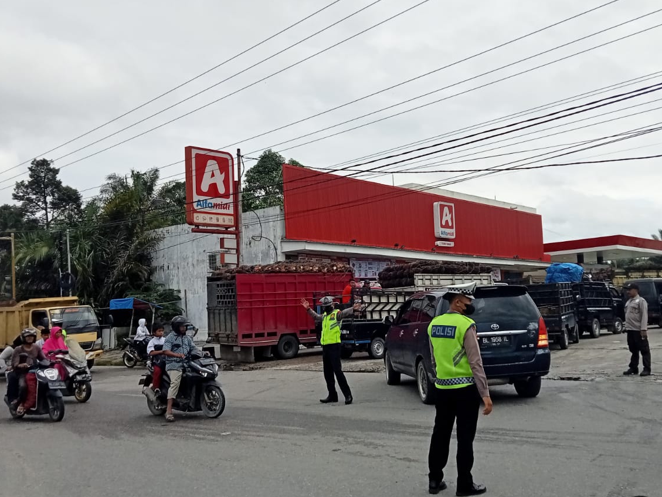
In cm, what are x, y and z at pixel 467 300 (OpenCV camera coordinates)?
(121, 46, 648)

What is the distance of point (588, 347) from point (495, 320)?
10.7 metres

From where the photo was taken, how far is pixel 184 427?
10.4m

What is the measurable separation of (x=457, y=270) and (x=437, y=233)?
1273cm

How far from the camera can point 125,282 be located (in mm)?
35267

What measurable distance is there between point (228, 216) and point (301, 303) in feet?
21.5

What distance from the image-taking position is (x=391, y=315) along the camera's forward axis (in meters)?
22.0

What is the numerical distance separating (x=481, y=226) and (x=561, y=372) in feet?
97.6

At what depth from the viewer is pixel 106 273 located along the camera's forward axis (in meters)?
36.5

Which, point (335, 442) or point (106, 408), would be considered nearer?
point (335, 442)

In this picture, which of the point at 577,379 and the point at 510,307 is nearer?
the point at 510,307

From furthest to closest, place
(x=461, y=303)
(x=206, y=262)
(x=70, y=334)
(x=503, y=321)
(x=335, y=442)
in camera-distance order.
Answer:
(x=206, y=262) > (x=70, y=334) > (x=503, y=321) > (x=335, y=442) > (x=461, y=303)

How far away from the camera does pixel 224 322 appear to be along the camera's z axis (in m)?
22.8

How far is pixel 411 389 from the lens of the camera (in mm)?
13493

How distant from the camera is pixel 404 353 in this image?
12733mm

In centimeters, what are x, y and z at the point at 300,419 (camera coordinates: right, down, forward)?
(-45, 250, 1063)

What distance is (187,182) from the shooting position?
27777 mm

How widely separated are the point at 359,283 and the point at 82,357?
516 inches

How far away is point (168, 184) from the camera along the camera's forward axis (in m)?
38.6

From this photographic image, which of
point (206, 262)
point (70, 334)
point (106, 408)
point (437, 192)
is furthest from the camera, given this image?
point (437, 192)

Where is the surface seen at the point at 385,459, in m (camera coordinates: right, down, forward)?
(0.56, 2.17, 7.46)

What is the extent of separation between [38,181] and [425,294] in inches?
2017

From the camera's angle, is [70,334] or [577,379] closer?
[577,379]
